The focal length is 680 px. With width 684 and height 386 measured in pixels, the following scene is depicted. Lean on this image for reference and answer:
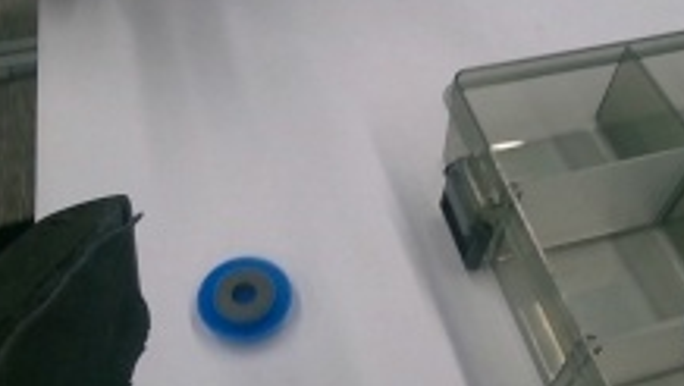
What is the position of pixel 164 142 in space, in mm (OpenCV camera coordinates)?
(-66, -19, 257)

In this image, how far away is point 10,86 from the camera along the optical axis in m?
1.247

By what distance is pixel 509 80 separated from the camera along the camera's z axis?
227 mm

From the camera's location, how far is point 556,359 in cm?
18.7

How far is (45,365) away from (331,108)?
0.207 m

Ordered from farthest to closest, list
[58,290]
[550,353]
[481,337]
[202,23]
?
[202,23] → [481,337] → [550,353] → [58,290]

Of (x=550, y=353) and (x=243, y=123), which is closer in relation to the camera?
(x=550, y=353)

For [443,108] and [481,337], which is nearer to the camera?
[481,337]

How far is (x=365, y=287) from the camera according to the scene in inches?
8.75

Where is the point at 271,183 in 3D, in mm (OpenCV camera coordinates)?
(-25, -3, 246)

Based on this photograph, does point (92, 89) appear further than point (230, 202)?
Yes

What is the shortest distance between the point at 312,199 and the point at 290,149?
0.024m

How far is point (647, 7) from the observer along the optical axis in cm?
30.7

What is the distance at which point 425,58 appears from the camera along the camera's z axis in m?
0.285

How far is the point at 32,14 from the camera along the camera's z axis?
1304 millimetres

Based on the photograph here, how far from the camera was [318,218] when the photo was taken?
0.238m

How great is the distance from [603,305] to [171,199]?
0.150 m

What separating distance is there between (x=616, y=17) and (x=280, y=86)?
0.507 ft

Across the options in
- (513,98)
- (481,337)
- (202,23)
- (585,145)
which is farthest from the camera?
(202,23)

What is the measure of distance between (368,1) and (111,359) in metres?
0.249

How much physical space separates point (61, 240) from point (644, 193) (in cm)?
18.6

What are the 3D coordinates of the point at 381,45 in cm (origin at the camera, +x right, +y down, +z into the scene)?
(1.7, -6.3, 29.0)

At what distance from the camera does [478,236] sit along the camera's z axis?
0.680 feet
